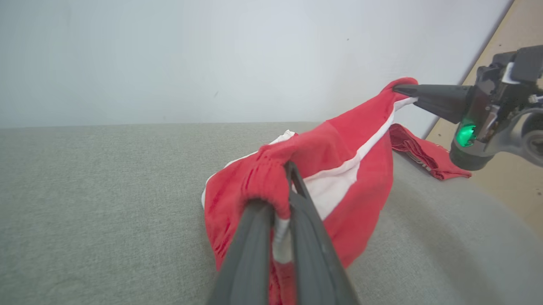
Q1. Tell me the distance from the viewpoint to pixel [488, 239]. Round it.
A1. about 28 centimeters

Q2. What's the camera depth reading for pixel [433, 70]? Round it.
A2. about 93 centimeters

Q3. What's the z-distance of pixel [124, 250] from the camera? Round it.
A3. about 16 centimeters

Q4. What's the camera's distance to pixel [397, 195]? Round it.
A4. about 31 centimeters

Q5. Tell me the distance from the viewpoint to pixel [271, 15]. Round it.
A5. about 48 centimeters

